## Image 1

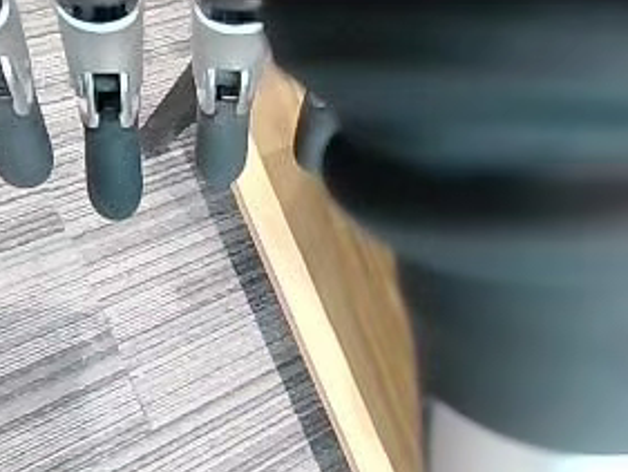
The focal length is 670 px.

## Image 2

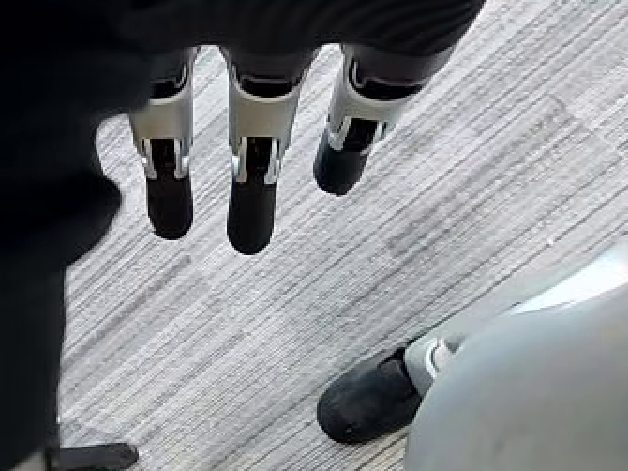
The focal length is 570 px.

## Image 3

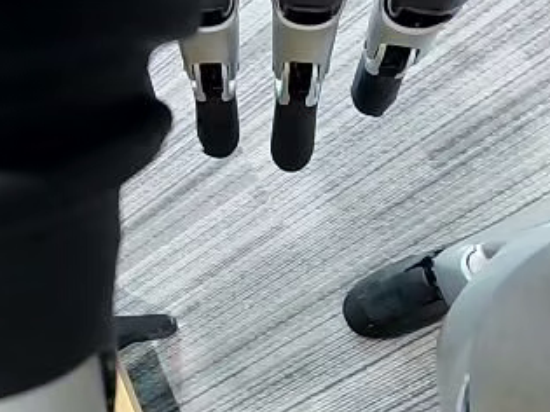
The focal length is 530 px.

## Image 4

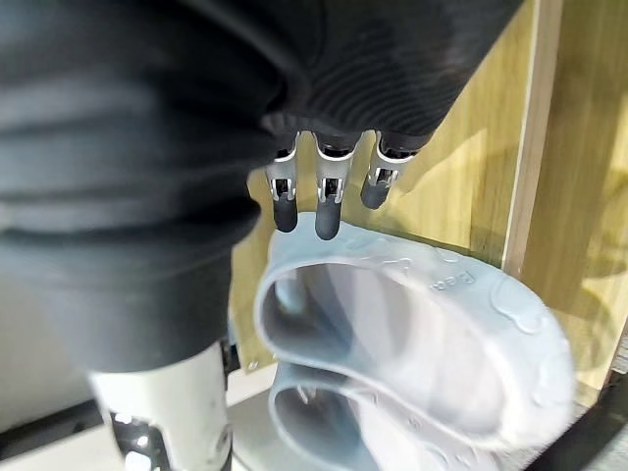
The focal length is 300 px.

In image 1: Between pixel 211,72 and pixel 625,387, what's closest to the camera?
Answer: pixel 625,387
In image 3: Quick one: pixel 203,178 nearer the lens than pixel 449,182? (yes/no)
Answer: no
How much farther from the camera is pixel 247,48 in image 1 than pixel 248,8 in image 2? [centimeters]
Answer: 8 cm
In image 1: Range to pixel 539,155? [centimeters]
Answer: 6 cm
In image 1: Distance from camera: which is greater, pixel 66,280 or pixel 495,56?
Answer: pixel 66,280
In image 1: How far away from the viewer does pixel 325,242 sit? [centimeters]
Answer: 56 cm
